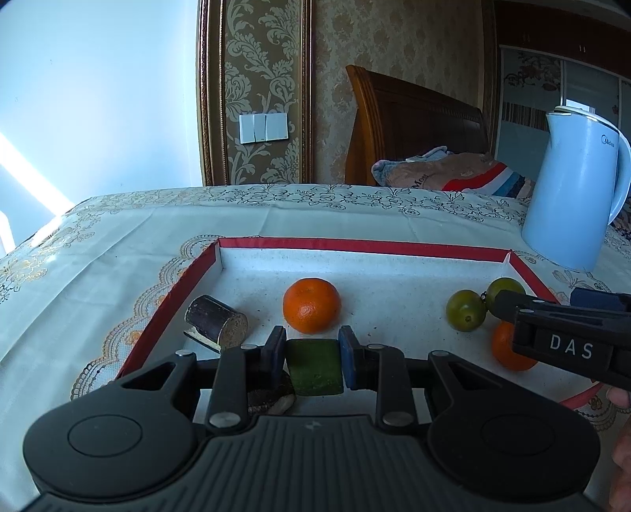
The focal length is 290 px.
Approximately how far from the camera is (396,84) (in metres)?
1.163

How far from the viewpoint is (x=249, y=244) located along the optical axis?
0.914 feet

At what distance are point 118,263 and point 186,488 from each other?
338 mm

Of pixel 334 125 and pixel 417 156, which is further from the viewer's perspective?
pixel 417 156

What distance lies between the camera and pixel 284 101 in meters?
0.855

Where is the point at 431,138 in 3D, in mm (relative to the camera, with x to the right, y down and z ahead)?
(654, -673, 1408)

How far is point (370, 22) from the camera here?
98.3cm

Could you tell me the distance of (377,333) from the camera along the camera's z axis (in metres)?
0.218

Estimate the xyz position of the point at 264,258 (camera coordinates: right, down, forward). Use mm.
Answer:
(-44, -4, 285)

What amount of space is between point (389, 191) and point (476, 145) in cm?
197.3

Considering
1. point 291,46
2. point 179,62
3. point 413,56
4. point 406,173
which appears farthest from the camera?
point 413,56

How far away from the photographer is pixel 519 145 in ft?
8.523

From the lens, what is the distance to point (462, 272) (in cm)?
27.9

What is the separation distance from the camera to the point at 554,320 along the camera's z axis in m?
0.102

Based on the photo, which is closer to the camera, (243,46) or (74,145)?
(74,145)

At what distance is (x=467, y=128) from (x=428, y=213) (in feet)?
6.193

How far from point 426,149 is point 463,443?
5.167ft

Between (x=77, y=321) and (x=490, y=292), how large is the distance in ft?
1.183

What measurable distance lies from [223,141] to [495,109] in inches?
120.27

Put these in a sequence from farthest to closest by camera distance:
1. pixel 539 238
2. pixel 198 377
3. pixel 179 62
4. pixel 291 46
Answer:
pixel 291 46 > pixel 179 62 > pixel 539 238 > pixel 198 377

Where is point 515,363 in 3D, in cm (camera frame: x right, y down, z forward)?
(14.6, 7.2, 16.4)

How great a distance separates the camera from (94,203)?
518mm

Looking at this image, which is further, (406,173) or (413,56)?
(413,56)
